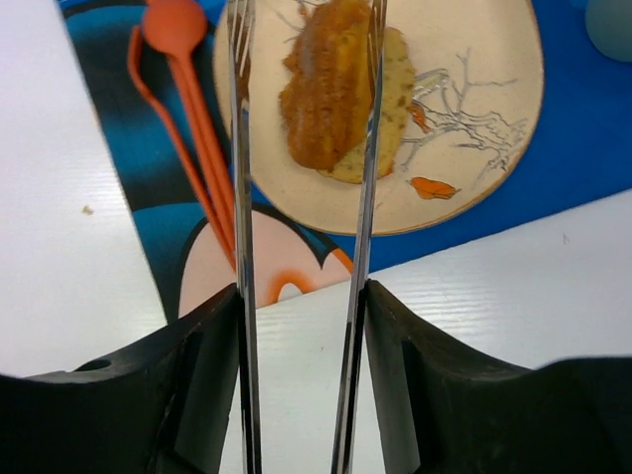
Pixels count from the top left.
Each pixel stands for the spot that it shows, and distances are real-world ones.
what is distance between the spot at pixel (426, 19) and the spot at pixel (463, 370)
Answer:
24.4 cm
what is distance between the spot at pixel (183, 345) and the spot at pixel (79, 35)
Answer:
27.9 cm
what is distance between the spot at pixel (358, 181) and the spot at pixel (520, 175)
Answer:
10.8 cm
Work out how far the spot at pixel (0, 289) is from the camera's viewpoint.
Answer:
29.7 cm
